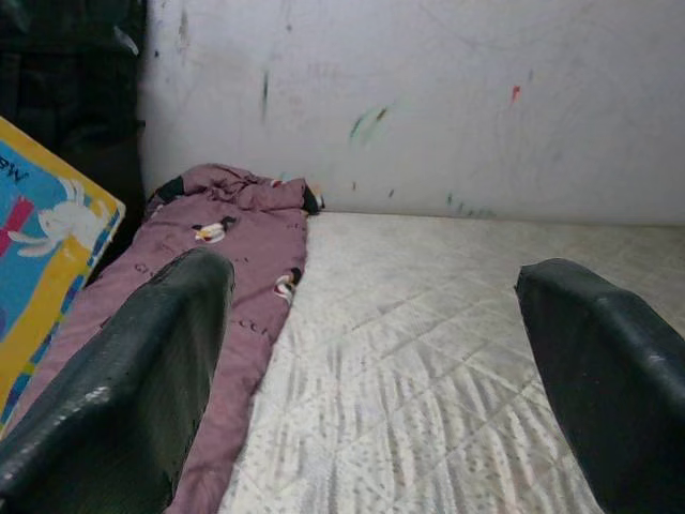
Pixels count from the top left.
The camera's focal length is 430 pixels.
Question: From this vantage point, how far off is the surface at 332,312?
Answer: Depth: 84.8 cm.

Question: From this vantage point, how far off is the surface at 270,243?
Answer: Depth: 104.5 cm.

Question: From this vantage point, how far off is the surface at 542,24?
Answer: Depth: 117.5 cm.

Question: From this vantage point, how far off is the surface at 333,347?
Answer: Depth: 74.7 cm.

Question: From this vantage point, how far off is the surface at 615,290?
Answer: Depth: 7.7 cm.

